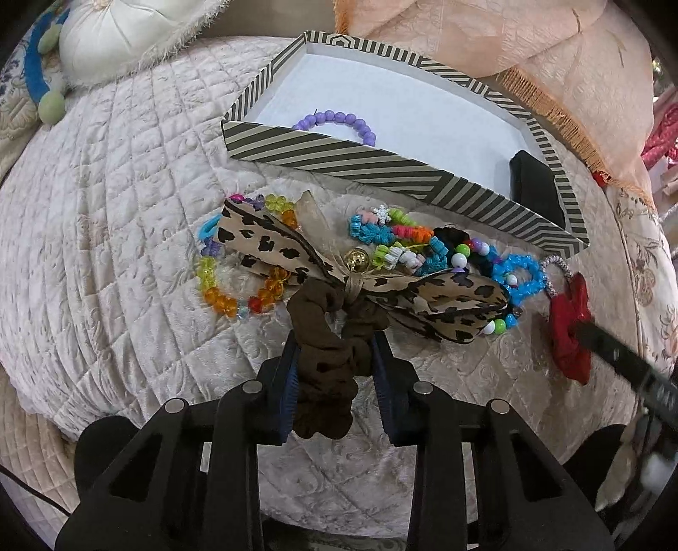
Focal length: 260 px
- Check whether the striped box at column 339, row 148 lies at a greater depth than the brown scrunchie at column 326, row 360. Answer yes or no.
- Yes.
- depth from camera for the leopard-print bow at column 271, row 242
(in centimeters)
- 11.8 cm.
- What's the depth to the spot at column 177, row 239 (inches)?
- 5.5 in.
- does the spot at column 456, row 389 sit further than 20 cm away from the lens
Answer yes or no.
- No.
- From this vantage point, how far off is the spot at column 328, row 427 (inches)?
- 4.0 in.
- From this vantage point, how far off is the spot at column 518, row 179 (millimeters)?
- 193 mm.
